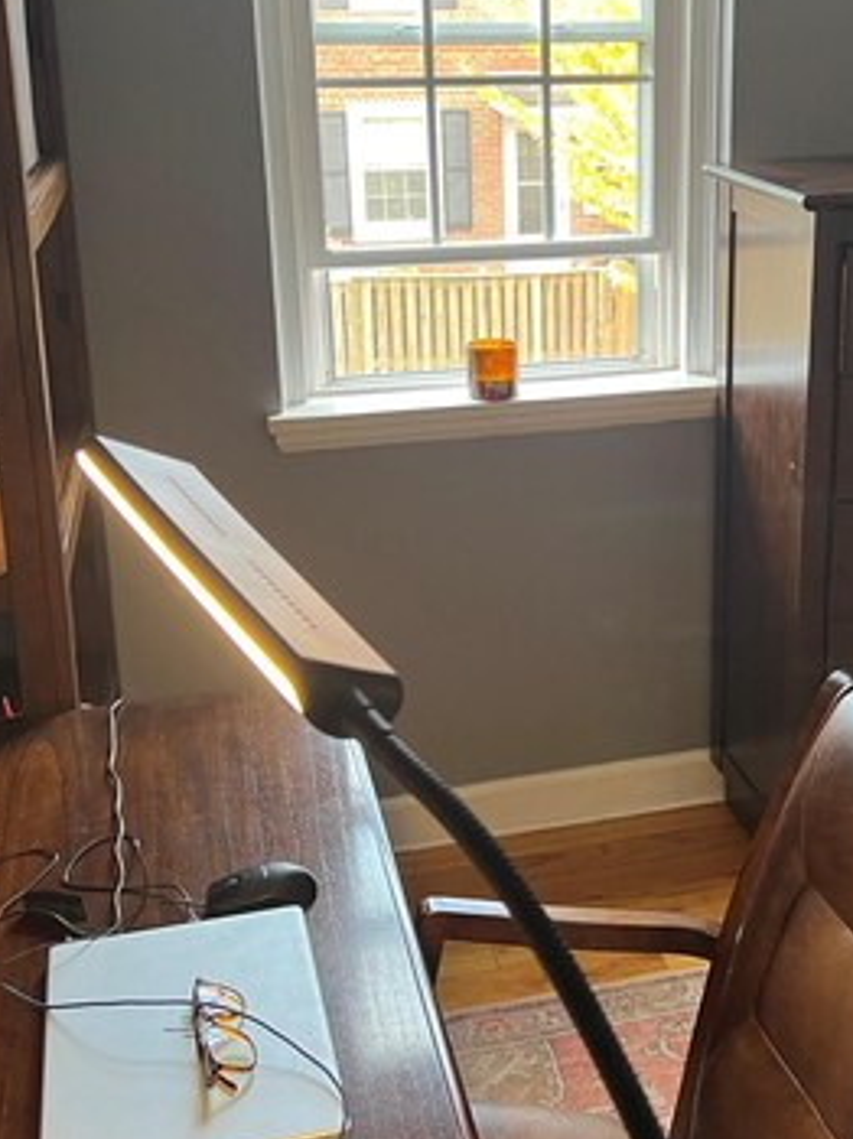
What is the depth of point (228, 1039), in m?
1.19
